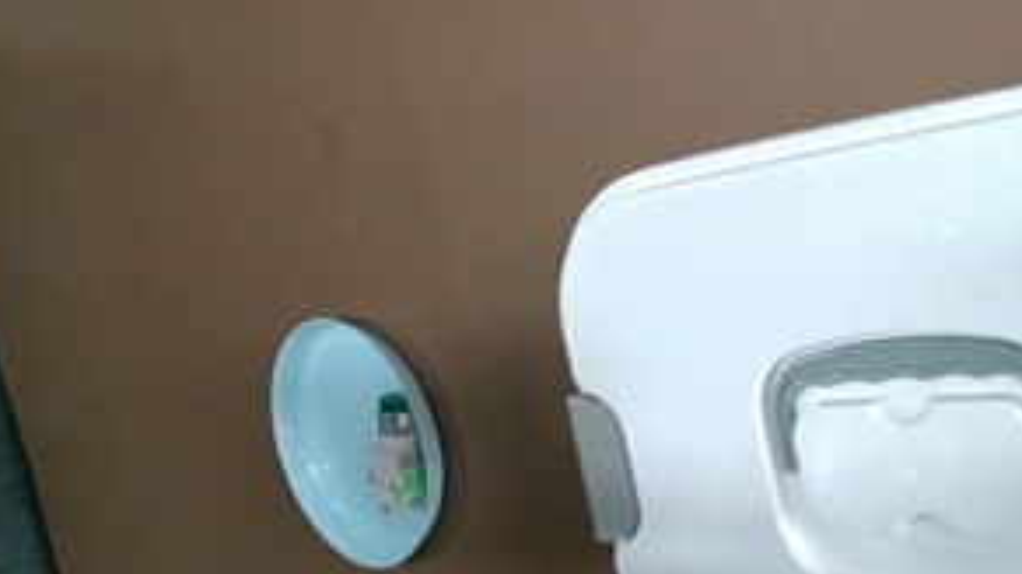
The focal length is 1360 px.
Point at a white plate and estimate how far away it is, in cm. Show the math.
Position in the image: (334, 362)
Edge pixels: (317, 321), (398, 563)
Apparent size = √((398 - 317)² + (563 - 321)²) = 255 px
Physical size ≈ 18.1 cm
Distance = focal length · physical size / apparent size = 1360 · 18.1 / 255 = 96.5 cm
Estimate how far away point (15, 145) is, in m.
1.304
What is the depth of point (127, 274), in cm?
119.1
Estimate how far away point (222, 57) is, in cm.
101.0
